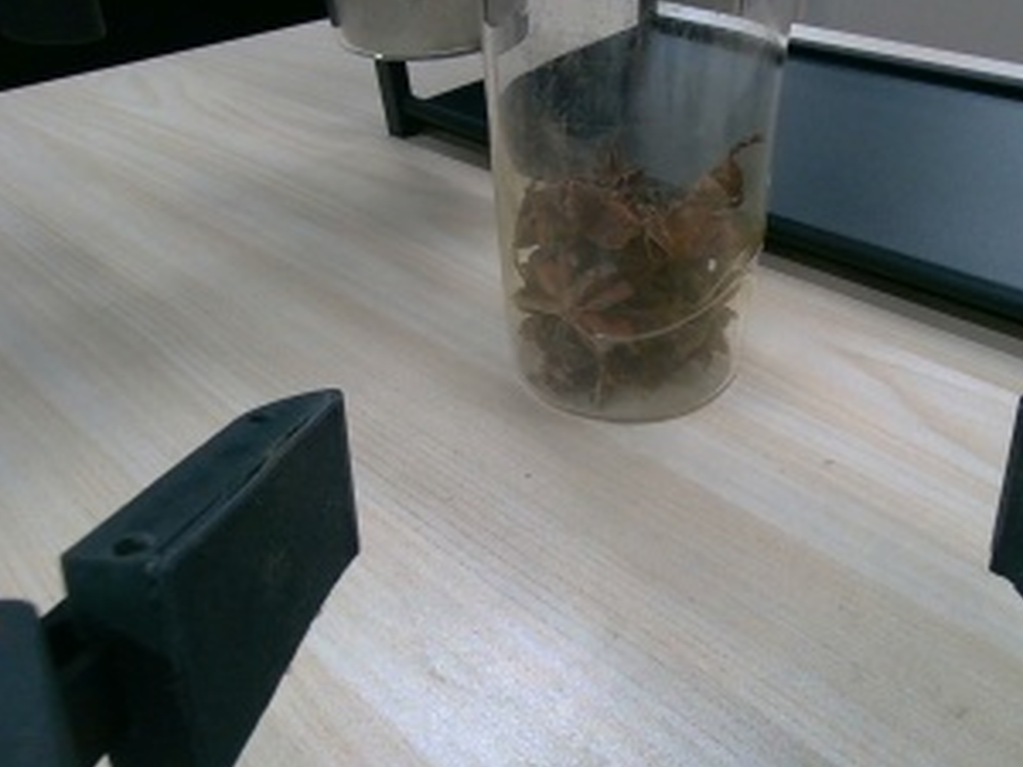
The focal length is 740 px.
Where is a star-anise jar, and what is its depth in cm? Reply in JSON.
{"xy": [632, 49], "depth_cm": 14.3}
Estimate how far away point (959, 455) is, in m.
0.179
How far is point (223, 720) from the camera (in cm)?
6.7
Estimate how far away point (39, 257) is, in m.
0.253
